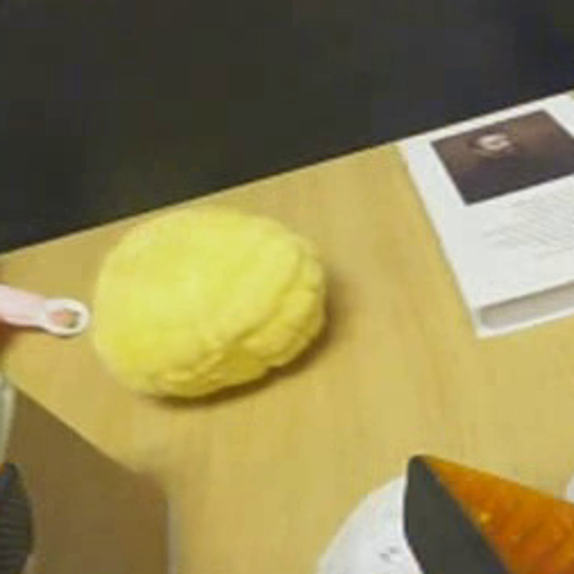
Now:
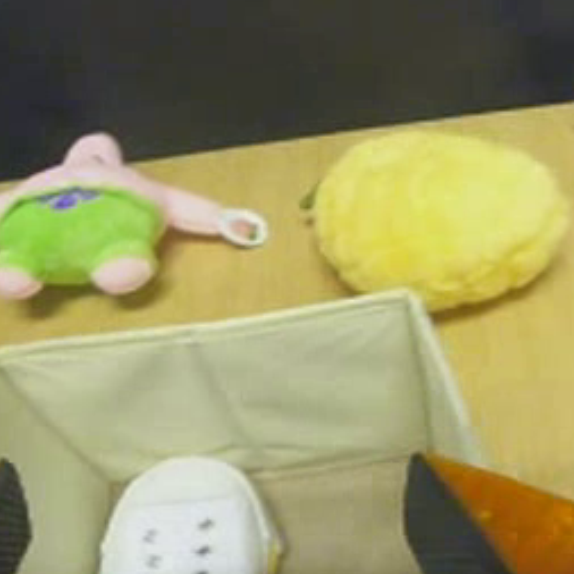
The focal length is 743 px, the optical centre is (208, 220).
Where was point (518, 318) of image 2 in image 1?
[287, 397]
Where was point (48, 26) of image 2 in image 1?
out of view
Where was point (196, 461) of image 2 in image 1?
out of view
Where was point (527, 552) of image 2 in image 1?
on the gripper
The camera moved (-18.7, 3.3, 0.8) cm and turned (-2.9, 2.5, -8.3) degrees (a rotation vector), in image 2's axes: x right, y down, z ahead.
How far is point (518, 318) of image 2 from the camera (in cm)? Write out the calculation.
Same point in image 1: (287, 397)
Lens distortion: too large to triangulate
Estimated depth ≈ 43.7 cm
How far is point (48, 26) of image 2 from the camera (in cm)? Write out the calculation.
Same point in image 1: out of view, so can't triangulate
Estimated depth ≈ 79.4 cm
